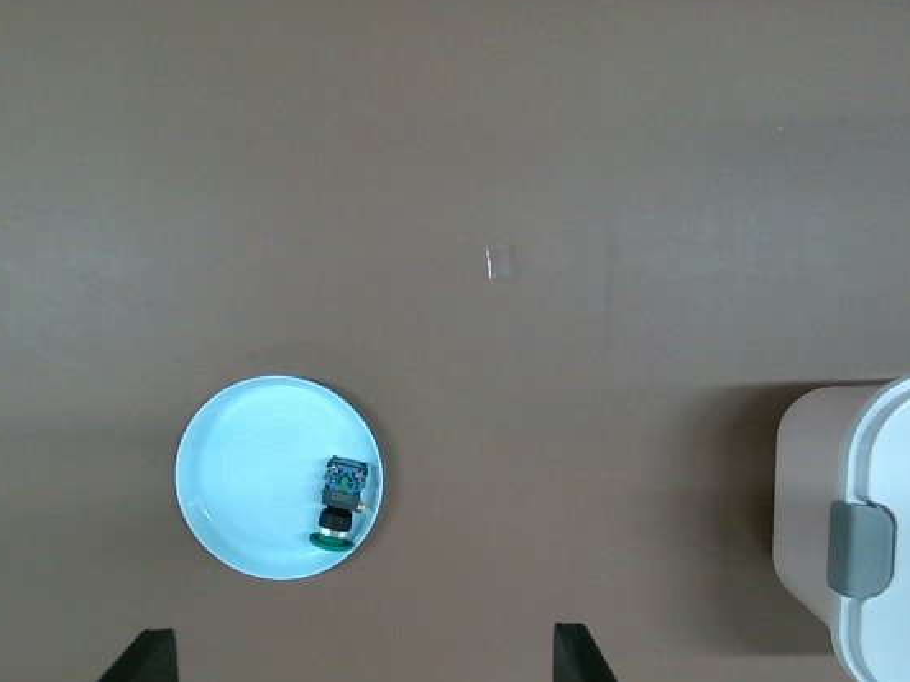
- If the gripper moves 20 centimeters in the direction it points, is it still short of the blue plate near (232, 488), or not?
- Yes.
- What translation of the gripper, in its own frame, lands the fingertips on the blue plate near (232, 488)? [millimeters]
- Left by 153 millimeters / down by 59 millimeters / forward by 415 millimeters.
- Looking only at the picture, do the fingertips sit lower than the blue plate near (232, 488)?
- Yes.
